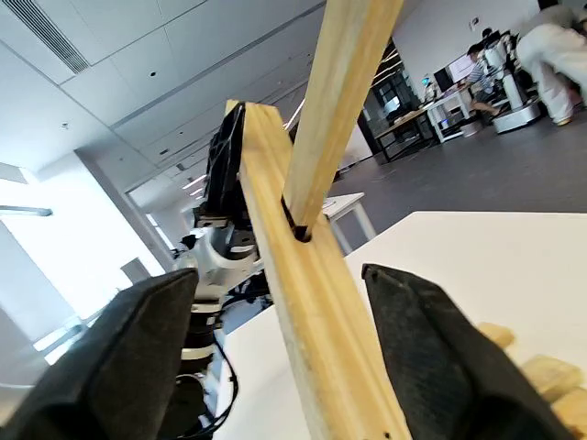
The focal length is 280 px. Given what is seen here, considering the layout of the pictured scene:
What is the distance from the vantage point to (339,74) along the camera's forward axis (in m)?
0.122

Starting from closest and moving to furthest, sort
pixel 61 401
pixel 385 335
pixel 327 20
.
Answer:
pixel 61 401
pixel 385 335
pixel 327 20

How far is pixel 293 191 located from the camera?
0.164m

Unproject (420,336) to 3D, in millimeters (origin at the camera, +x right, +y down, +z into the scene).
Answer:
(31, 21, 65)

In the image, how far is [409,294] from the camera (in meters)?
0.070

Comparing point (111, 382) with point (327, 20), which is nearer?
point (111, 382)

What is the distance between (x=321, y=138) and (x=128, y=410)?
128mm

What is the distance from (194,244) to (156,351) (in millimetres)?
253

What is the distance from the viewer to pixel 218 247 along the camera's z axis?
29.2 cm

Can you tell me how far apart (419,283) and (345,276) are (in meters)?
0.078

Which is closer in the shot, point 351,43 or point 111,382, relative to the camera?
point 111,382

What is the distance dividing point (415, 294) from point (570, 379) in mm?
290

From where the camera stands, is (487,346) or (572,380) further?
(572,380)

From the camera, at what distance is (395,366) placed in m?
0.078

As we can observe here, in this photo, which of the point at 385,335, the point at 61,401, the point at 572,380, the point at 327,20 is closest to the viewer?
the point at 61,401

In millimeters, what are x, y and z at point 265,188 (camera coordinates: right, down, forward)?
(-15, -38, 185)

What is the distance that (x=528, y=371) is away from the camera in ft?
0.870

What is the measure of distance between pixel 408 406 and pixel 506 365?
0.029m

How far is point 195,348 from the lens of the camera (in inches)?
13.68

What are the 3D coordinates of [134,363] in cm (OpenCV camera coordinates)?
(-3.5, 2.7, 6.3)

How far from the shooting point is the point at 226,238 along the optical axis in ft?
0.928

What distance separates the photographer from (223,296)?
34.1 cm
